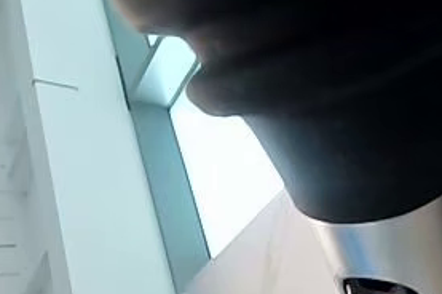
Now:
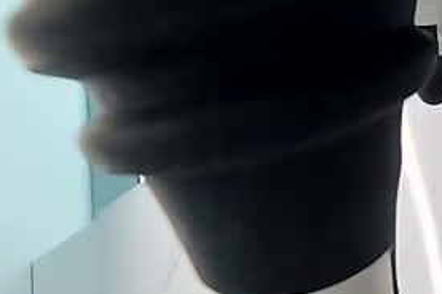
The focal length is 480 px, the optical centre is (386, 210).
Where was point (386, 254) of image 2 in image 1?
on the gripper
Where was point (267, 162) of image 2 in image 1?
on the gripper
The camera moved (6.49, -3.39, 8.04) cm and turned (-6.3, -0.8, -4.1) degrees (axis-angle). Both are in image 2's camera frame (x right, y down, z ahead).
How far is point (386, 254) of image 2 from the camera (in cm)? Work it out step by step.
Match in image 1: it moves with the camera, so can't triangulate
Estimated depth: about 7.1 cm
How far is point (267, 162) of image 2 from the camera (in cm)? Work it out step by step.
Match in image 1: it moves with the camera, so can't triangulate
Estimated depth: about 5.4 cm
